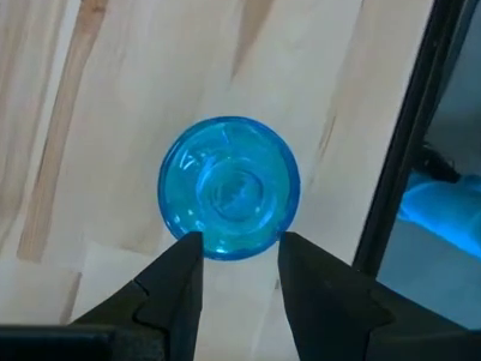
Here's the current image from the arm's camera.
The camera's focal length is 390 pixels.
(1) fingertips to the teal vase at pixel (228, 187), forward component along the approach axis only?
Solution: About 61 mm
